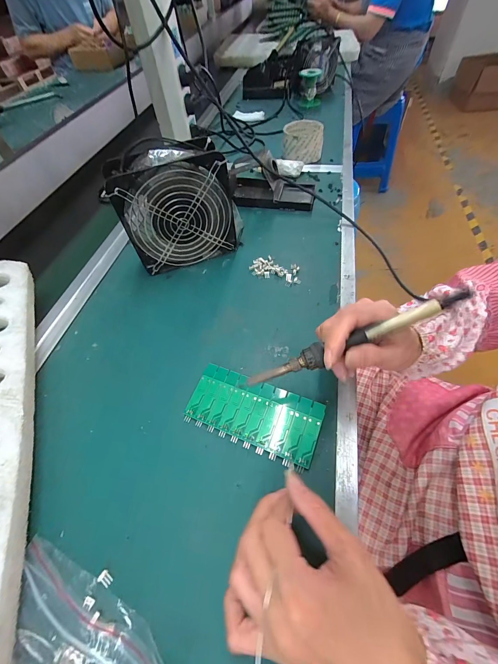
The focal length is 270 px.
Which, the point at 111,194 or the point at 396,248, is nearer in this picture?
the point at 111,194

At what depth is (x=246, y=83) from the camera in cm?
86.8

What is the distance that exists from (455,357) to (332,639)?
277 mm

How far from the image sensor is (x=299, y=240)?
1.489 ft

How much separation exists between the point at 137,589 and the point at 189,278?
1.166 feet

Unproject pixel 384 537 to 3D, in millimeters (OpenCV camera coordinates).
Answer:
(168, 254, 336)

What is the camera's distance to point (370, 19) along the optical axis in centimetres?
125.4

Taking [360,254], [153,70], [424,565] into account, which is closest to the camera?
[424,565]

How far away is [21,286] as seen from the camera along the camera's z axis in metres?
0.35

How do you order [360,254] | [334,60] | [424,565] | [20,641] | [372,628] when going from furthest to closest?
[360,254], [334,60], [424,565], [20,641], [372,628]

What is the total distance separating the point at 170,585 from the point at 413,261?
2.19 m

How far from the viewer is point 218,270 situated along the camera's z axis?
426 mm

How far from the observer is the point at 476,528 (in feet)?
0.88

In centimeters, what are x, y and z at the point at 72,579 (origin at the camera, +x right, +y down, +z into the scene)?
(-14.5, 20.4, 22.3)

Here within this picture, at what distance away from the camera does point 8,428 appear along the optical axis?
0.26m

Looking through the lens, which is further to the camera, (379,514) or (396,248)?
(396,248)

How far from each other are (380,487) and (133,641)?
1.023 ft

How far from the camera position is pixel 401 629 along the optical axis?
0.494ft

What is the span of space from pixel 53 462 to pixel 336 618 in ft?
0.94

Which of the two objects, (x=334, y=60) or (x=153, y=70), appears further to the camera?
(x=334, y=60)

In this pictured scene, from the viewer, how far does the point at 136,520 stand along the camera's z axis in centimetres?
26.3

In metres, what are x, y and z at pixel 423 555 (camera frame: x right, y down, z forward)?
(0.191, 0.245, 0.296)

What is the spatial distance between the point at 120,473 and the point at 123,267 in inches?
11.46
